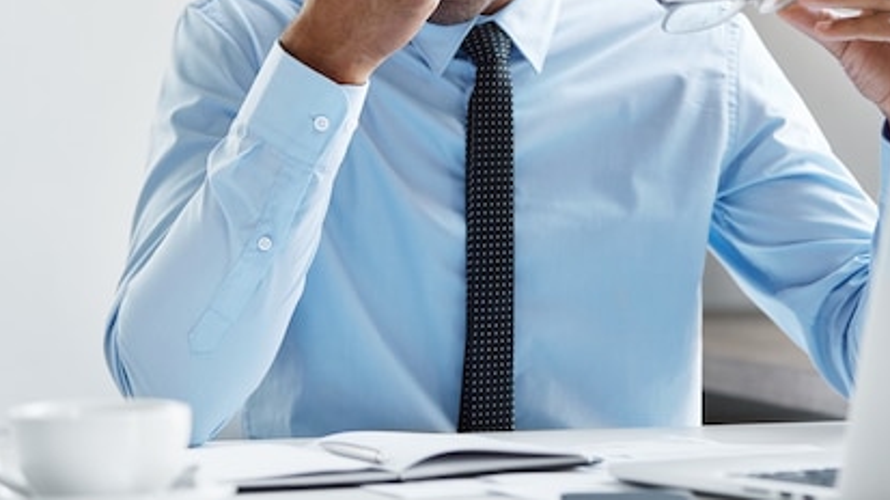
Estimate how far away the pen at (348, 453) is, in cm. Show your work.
Edges: (318, 445), (384, 461)
Physical size across the line of sight ≈ 5.8 cm
Size in the image = √((384 - 318)² + (461 - 445)²) = 68 px
Focal length ≈ 3160 px
Depth = focal length · physical size / size in the image = 3160 · 5.8 / 68 = 269.5 cm
